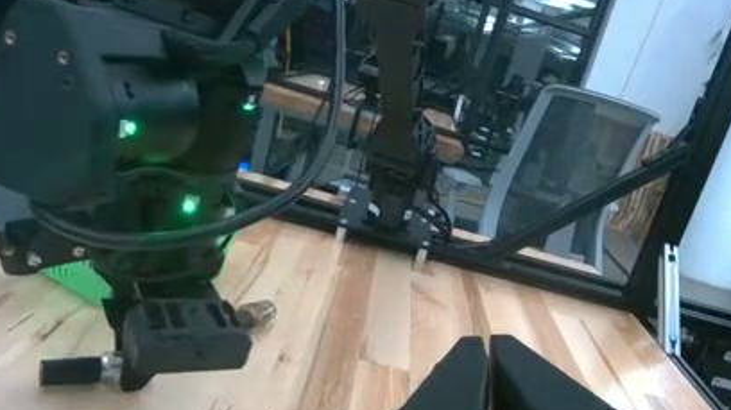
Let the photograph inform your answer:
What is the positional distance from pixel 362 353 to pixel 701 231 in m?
3.706

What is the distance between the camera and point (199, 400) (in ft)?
1.270

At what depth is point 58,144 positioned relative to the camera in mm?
240

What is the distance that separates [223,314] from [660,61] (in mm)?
3761

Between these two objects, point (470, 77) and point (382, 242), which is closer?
point (382, 242)

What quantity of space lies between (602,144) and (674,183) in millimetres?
1150

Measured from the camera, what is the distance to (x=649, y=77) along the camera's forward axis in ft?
11.315

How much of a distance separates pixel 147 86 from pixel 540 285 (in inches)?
24.62

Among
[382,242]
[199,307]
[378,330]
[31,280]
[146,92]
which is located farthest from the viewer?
[382,242]

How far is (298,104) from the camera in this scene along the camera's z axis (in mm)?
2106

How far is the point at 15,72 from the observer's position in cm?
24.3

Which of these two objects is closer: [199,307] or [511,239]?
[199,307]

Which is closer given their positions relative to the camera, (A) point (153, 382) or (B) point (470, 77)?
(A) point (153, 382)

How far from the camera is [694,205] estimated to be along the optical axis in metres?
0.712

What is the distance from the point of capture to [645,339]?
67.2cm

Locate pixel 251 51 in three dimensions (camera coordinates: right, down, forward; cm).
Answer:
(-5.2, -7.2, 28.6)

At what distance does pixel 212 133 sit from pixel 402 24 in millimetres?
293

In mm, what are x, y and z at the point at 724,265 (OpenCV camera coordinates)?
(2321, 387, 3464)

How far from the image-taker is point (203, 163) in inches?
12.03

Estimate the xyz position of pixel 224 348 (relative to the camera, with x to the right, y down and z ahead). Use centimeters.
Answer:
(-7.0, 7.3, 29.9)

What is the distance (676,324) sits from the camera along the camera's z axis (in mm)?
682

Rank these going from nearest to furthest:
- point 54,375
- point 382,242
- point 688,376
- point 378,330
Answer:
point 54,375
point 378,330
point 688,376
point 382,242

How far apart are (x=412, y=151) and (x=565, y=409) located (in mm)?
635
